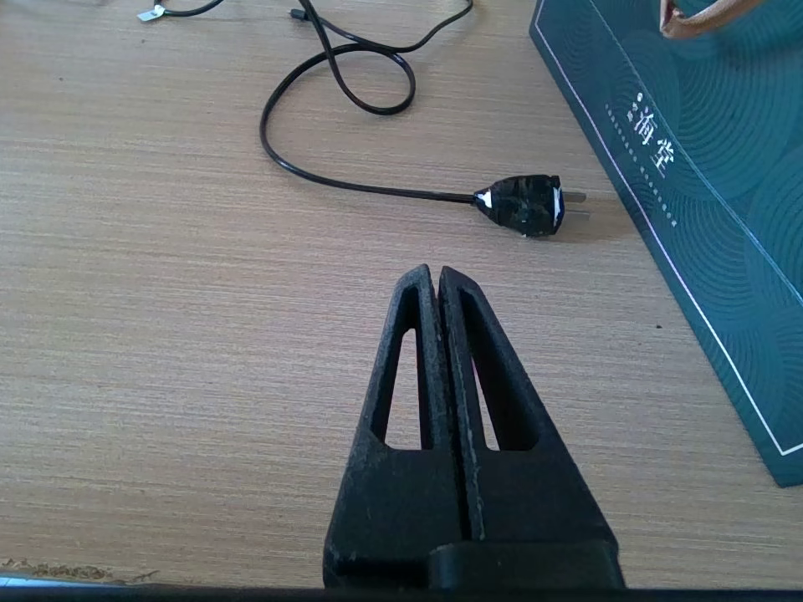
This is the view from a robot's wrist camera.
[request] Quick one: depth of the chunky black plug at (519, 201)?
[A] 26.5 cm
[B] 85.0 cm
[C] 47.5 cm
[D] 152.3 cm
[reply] A
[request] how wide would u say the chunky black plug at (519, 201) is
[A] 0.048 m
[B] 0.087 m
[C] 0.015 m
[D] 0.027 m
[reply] D
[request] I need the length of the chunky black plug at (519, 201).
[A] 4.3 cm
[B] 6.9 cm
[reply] A
